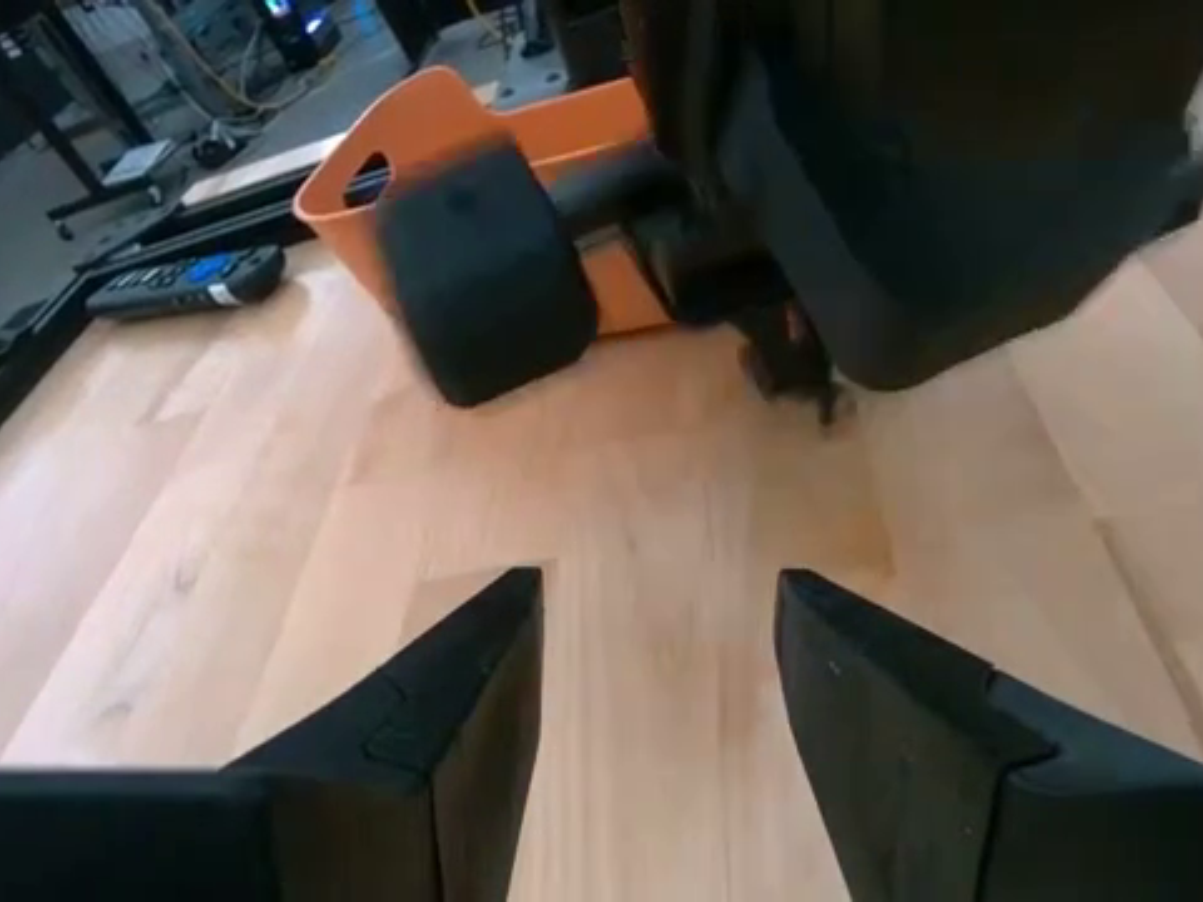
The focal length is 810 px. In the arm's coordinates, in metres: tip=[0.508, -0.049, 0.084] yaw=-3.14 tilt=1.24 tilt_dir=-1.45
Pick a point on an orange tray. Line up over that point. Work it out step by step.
Orange tray: at (422, 126)
Going straight down, the gripper lands at: (793, 863)
Offset right in the picture ≈ -0.102 m
Offset up in the picture ≈ 0.310 m
Picture right, in the arm's axes = (cos(yaw), sin(yaw)) = (cos(-3.14), sin(-3.14)) = (-1.000, -0.002)
Picture up, in the arm's axes = (-sin(yaw), cos(yaw)) = (0.002, -1.000)
Move = offset right · picture right + offset up · picture up = -0.102 · (-1.000, -0.002) + 0.310 · (0.002, -1.000) = (0.103, -0.310) m
Target = tip + move = (0.508, -0.049) + (0.103, -0.310) = (0.611, -0.359) m
Length of the move = √(0.103² + (-0.310)²) = 0.327 m
Already lined up (within 0.02 m)? 0.327 ≥ 0.02, so no
